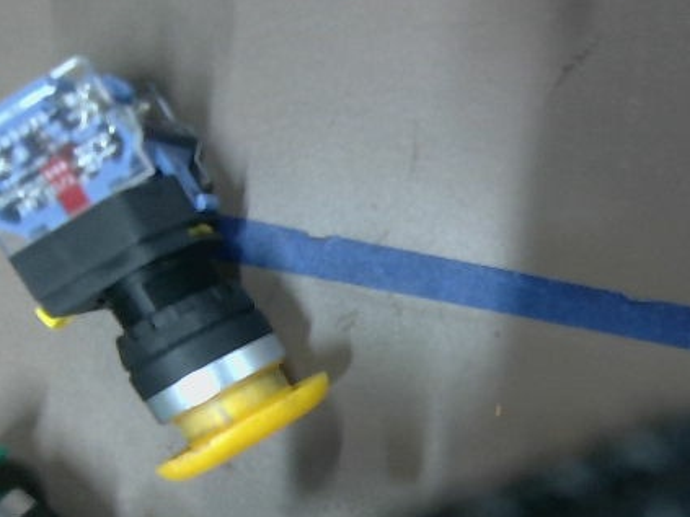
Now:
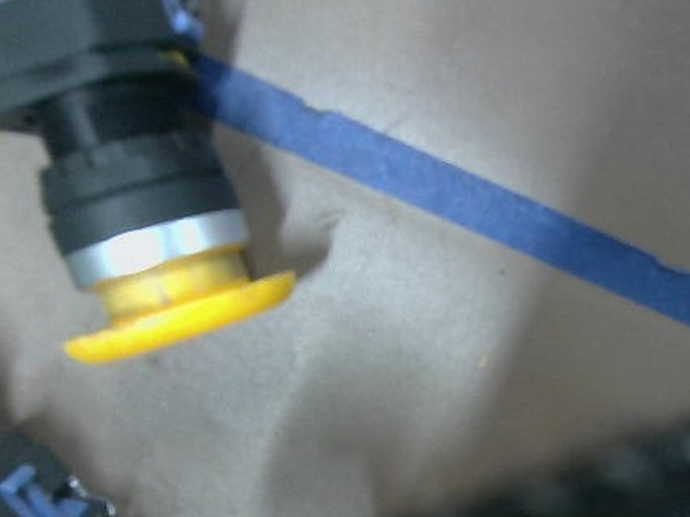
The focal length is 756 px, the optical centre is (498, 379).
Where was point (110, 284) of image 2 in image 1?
[184, 416]
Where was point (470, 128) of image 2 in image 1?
[445, 224]
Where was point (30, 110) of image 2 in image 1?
[100, 294]
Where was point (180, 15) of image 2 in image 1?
[199, 196]
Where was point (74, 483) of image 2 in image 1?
out of view
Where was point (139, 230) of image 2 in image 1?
[199, 370]
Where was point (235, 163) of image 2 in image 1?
[263, 294]
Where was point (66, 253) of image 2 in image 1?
[145, 398]
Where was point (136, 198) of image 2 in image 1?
[191, 345]
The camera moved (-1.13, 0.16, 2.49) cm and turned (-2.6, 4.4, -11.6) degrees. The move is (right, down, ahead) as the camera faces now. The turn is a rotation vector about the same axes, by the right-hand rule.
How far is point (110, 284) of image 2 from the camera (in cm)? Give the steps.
Match in image 1: (184, 416)
Lens distortion: small
Without the rotation = (184, 416) rotated by (2.6, -4.4, 11.6) degrees = (116, 310)
Disparity in y = 310 − 284 = 26 px
Pixels from centre = 310 − 379 = -69 px
Depth = (focal length × move down − pixels from centre × move ahead) ÷ disparity = (756 × 0.16 − (-69) × 2.49) ÷ 26 = (120.96 − (-171.81)) ÷ 26 = 292.77 ÷ 26 = 11.3 cm
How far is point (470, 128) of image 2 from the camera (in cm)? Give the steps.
Match in image 1: (445, 224)
Lens distortion: small
Without the rotation = (445, 224) rotated by (2.6, -4.4, 11.6) degrees = (422, 173)
Disparity in x = 422 − 470 = -48 px
Pixels from centre = 422 − 498 = -76 px
Depth = (focal length × move right − pixels from centre × move ahead) ÷ disparity = (756 × (-1.13) − (-76) × 2.49) ÷ (-48) = (-854.28 − (-189.24)) ÷ (-48) = -665.04 ÷ (-48) = 13.9 cm
